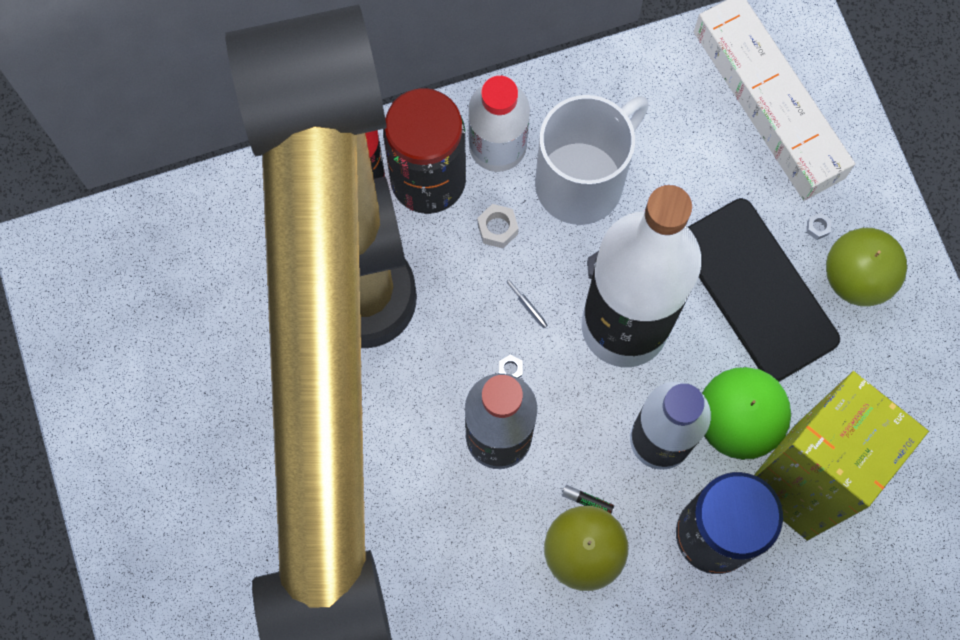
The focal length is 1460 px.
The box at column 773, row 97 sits one hundred twenty-eight centimetres from the camera.
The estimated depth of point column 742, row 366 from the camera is one hundred twenty-five centimetres.
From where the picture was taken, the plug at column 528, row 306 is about one hundred twenty-six centimetres away.
